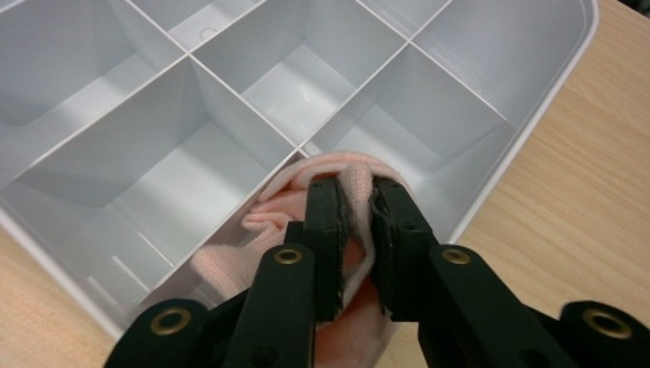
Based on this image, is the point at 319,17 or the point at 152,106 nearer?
the point at 152,106

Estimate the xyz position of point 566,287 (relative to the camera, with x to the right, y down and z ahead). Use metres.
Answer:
(0.140, 0.060, 0.191)

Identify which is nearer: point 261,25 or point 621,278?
point 261,25

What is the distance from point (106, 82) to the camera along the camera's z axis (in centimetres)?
18.4

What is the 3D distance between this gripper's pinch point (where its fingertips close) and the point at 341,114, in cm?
5.8

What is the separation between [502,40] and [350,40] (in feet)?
0.298

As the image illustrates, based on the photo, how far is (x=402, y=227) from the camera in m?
0.074

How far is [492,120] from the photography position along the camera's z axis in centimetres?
16.0

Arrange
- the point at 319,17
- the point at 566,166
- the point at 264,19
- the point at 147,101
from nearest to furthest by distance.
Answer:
the point at 147,101, the point at 264,19, the point at 319,17, the point at 566,166

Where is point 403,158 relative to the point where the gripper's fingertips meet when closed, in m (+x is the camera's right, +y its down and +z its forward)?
(0.039, -0.021, 0.087)

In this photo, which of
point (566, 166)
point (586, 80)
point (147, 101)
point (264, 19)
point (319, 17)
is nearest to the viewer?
point (147, 101)

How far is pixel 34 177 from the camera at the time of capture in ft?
0.401

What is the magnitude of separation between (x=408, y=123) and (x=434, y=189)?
0.042 meters

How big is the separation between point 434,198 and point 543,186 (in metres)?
0.084

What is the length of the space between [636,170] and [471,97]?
0.529 ft

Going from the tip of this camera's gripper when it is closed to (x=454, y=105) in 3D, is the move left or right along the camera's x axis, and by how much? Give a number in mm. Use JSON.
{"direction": "right", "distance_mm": 58}

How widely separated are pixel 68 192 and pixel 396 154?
0.164 m

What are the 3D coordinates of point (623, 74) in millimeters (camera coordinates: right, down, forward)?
(231, -85, 256)

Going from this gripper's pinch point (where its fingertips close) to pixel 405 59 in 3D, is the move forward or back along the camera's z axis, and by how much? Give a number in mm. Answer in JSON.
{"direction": "forward", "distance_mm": 56}

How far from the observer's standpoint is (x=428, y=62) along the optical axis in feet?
0.528

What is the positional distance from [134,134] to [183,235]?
53mm

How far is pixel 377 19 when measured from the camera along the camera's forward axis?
6.47 inches

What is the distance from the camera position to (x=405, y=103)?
19.1cm

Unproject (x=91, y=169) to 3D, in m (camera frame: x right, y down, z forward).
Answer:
(-0.099, -0.006, 0.141)

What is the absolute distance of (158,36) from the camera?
0.148 meters

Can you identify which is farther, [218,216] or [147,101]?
[218,216]

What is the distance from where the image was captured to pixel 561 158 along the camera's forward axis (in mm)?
220
